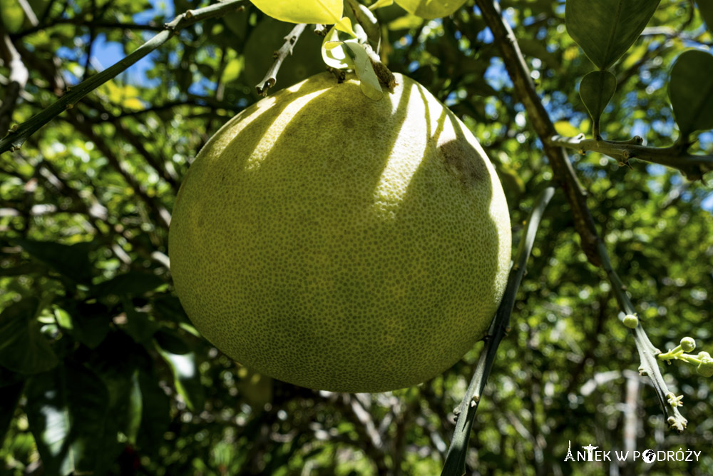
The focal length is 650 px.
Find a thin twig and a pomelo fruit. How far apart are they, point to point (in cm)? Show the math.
Thin twig: pixel (640, 153), depth ≈ 30.2 cm
Pomelo fruit: pixel (343, 238), depth ≈ 31.6 cm
Gap in the image plane ≈ 14.4 cm
Depth gap = 31.6 − 30.2 = 1.4 cm
Total distance = √(gap in the image plane² + depth gap²) = √(14.4² + 1.4²) = 14.5 cm
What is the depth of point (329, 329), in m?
0.325
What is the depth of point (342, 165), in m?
0.327
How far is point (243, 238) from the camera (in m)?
0.327
